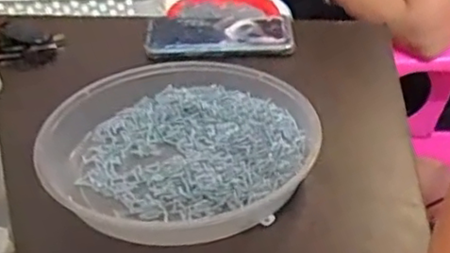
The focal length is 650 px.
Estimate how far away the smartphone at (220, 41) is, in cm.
73.9
